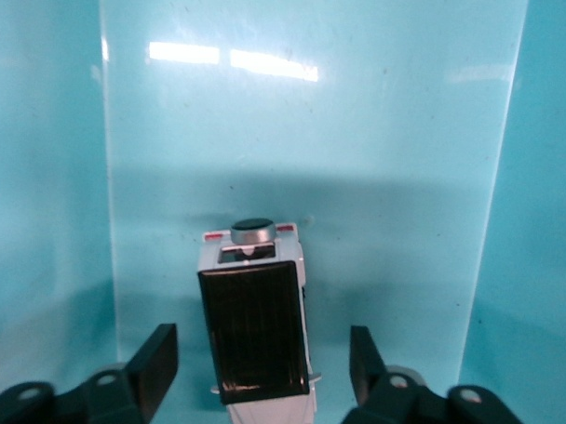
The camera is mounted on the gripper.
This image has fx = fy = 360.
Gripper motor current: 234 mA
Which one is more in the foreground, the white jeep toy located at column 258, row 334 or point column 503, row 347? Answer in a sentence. Pretty sure it's the white jeep toy located at column 258, row 334.
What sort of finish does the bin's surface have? Smooth and glossy, with light reflections
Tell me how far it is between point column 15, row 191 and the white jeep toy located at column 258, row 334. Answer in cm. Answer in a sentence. I'd say 11.0 cm.
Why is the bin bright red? The bin isn't red; it's light blue.
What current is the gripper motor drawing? 234 mA
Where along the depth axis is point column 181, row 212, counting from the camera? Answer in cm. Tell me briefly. 20.0 cm.
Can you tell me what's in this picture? A white toy vehicle with a dark top panel sits in a shiny light-blue bin, with two black gripper fingers reaching in from the bottom of the view.
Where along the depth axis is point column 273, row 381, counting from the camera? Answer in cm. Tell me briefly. About 16.7 cm.
